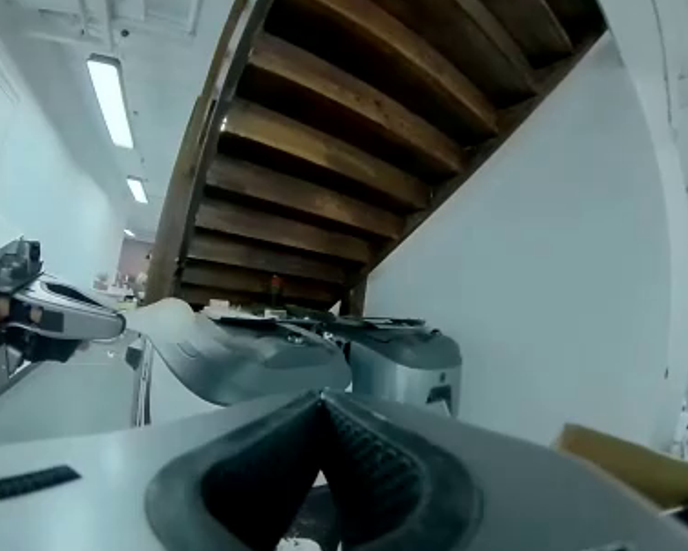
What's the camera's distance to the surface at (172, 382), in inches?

~19.9 in

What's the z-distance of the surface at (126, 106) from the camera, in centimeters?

~140.3 cm

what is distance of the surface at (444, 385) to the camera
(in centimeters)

~106.3 cm

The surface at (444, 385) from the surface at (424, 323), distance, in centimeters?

~39.6 cm

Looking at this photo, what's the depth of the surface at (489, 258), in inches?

~49.5 in

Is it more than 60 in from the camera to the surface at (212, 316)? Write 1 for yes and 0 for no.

0

